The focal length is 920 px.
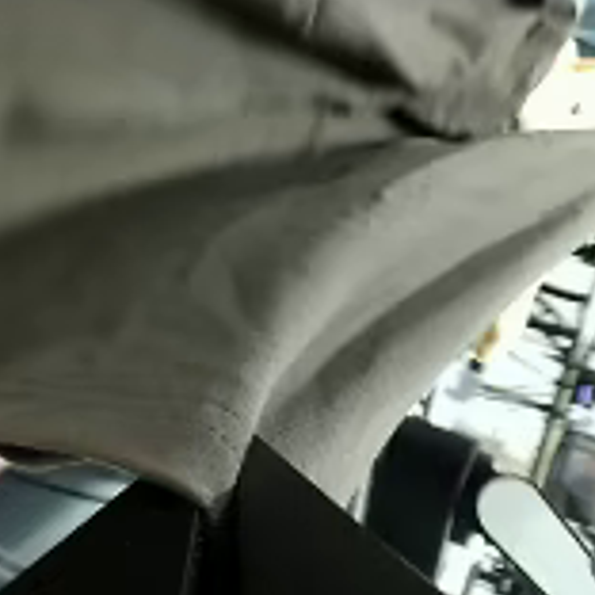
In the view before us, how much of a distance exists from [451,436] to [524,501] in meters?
0.082

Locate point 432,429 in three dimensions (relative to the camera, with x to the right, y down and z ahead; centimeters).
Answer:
(11.9, 11.6, 81.5)

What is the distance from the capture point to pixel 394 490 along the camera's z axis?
2.581 feet

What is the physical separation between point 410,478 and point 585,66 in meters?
0.470

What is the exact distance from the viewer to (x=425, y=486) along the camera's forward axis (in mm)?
775

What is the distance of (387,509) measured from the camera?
0.793 m

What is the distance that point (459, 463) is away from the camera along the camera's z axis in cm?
77.3

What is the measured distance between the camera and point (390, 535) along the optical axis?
794 millimetres

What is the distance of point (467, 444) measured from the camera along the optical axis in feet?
2.603

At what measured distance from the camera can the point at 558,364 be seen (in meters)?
2.820

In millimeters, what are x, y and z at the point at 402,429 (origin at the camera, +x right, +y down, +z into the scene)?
(92, 116, 810)

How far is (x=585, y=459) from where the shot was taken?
3.045 meters

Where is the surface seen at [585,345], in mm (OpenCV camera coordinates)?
(850, 142, 2785)

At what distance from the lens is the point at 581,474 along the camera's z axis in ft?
10.084

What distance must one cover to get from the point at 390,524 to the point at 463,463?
83mm
